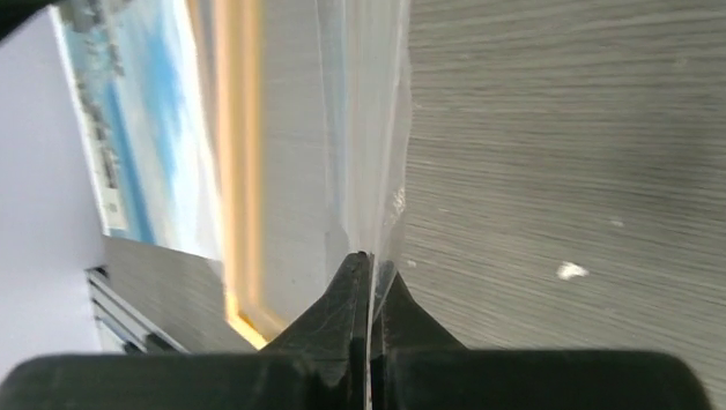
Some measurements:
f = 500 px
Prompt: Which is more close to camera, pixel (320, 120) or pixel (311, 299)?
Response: pixel (320, 120)

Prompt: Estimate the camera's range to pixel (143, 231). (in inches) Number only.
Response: 19.9

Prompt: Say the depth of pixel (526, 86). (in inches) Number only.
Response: 7.3

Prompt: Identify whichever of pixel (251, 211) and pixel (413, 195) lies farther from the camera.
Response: pixel (251, 211)

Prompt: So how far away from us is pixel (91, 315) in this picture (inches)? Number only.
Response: 28.5

